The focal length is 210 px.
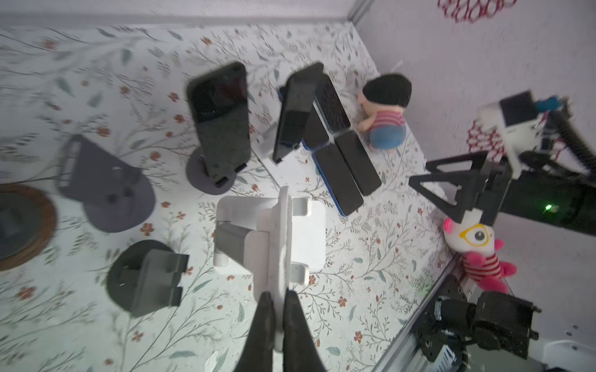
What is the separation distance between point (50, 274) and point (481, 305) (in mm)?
672

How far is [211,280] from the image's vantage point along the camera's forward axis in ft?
1.020

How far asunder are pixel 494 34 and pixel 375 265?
0.566 metres

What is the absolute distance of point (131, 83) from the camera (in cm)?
34.1

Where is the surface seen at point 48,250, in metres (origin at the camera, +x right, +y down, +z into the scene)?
(-0.279, 0.075, 0.250)

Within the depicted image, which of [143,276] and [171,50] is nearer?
[143,276]

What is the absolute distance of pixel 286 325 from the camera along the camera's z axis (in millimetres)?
69

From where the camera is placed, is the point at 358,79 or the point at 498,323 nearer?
the point at 498,323

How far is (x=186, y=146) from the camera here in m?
0.349

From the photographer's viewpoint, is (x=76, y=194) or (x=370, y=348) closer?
(x=76, y=194)

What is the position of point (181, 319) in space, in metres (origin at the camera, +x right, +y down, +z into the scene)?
(-0.135, 0.173, 0.284)

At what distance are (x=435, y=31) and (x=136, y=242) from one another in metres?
0.811

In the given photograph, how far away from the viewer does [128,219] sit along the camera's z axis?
28.9 cm

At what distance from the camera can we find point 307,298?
14.25 inches

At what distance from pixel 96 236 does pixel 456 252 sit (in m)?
0.784

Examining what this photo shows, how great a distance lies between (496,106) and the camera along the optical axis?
0.250m

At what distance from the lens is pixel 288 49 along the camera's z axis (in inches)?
20.18
